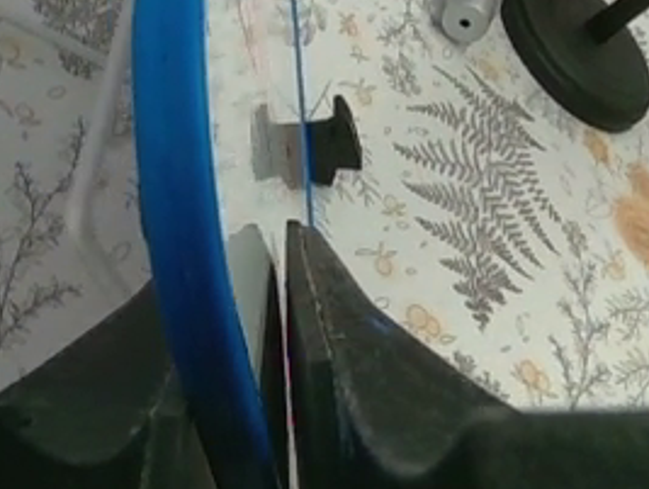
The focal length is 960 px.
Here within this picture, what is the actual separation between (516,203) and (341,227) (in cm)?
12.1

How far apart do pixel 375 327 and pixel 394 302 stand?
0.284 metres

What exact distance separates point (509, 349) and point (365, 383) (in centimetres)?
33.7

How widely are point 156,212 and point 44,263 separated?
0.232 m

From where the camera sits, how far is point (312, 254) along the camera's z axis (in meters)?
0.124

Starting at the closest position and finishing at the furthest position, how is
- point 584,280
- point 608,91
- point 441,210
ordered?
point 441,210, point 584,280, point 608,91

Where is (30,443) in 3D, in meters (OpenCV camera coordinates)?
(-0.013, 0.009, 0.042)

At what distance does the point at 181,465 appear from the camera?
3.07 inches

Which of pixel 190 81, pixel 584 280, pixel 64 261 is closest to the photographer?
pixel 190 81

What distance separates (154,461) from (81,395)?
0.063 feet

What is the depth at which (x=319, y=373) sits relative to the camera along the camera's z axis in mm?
88

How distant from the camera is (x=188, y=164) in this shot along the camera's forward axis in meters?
0.076

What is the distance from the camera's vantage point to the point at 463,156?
1.508 ft

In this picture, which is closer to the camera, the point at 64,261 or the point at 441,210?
the point at 64,261

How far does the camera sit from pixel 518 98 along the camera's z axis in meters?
0.518

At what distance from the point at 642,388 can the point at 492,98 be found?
159 millimetres

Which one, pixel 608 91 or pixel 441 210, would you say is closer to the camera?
pixel 441 210

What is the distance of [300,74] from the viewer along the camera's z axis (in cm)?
41.2

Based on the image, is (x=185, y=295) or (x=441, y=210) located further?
(x=441, y=210)

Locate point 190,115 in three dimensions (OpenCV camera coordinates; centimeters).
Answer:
(-1.1, -1.0, 7.5)

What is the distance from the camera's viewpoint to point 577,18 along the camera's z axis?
56.8 cm

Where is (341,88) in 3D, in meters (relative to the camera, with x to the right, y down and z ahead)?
(0.008, -0.070, 0.427)

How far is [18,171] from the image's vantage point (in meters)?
0.305
